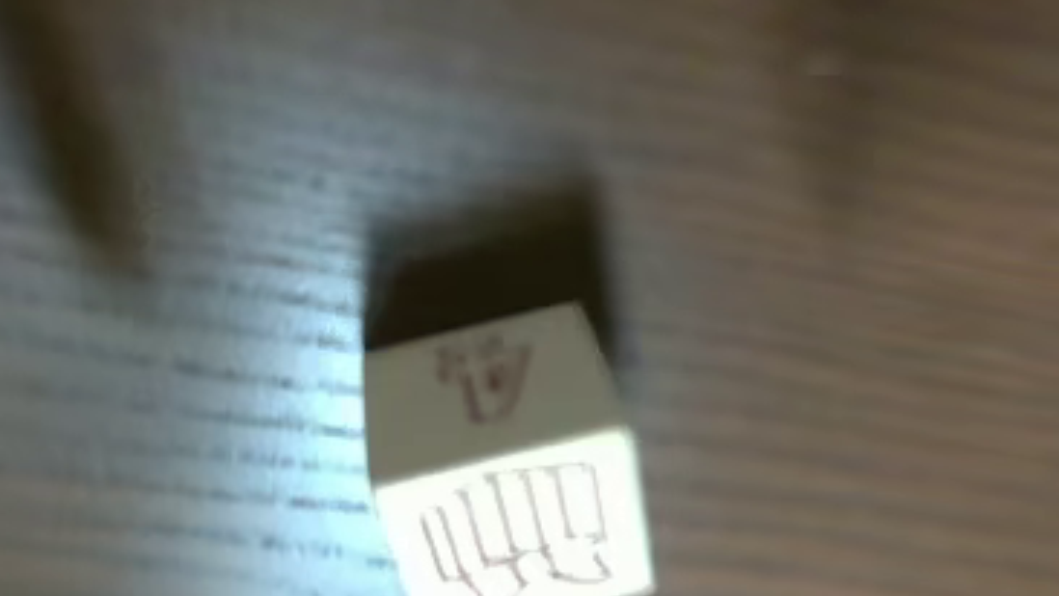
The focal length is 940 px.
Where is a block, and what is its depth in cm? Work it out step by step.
Pixel: (499, 438)
Endpoints: (376, 506), (635, 443)
Span in the image = sqrt((635 - 376)^2 + (506 - 443)^2) = 267 px
Actual span ≈ 3.2 cm
Distance = focal length * actual span / span in the image = 940 * 3.2 / 267 = 11.3 cm
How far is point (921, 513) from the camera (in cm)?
16.8
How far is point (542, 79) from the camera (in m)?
0.113
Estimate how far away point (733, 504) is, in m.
0.159
